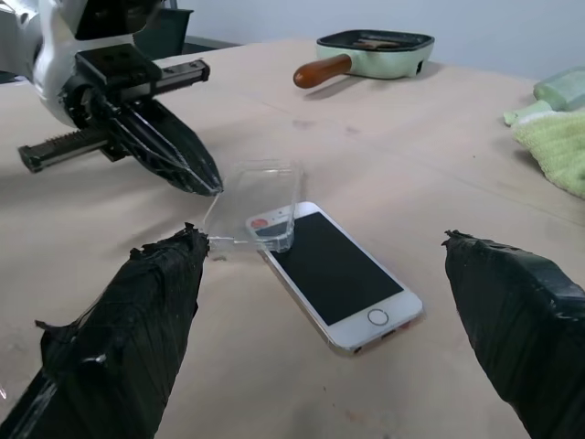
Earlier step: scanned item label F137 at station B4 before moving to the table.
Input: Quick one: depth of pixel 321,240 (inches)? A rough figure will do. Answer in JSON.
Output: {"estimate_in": 9}
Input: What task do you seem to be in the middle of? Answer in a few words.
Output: Handling a phone and its clear case
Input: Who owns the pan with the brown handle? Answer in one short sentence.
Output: I can't tell from the photo who owns the pan.
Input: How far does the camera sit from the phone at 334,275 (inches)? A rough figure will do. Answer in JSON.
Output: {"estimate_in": 8}
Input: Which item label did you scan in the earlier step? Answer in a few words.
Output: Label F137
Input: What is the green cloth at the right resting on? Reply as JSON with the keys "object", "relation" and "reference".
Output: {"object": "green cloth", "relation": "on", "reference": "table"}
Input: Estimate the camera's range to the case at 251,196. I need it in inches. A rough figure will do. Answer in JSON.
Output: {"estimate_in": 11}
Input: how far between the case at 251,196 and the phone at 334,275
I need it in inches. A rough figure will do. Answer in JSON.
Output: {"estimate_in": 4}
